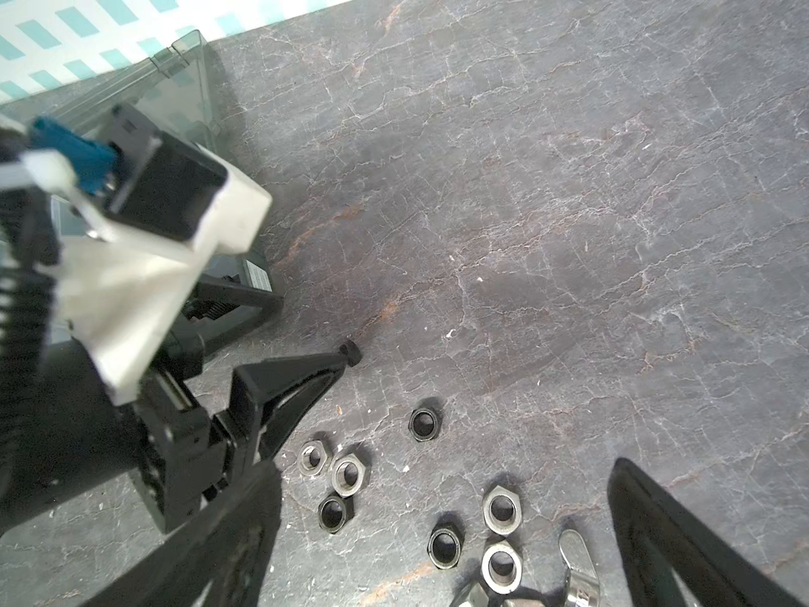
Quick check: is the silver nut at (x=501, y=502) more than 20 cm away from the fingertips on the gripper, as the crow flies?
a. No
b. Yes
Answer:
a.
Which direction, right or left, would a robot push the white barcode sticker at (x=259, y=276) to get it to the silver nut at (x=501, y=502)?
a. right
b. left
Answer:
a.
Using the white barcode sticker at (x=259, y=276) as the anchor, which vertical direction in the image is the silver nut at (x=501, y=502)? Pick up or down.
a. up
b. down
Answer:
b.
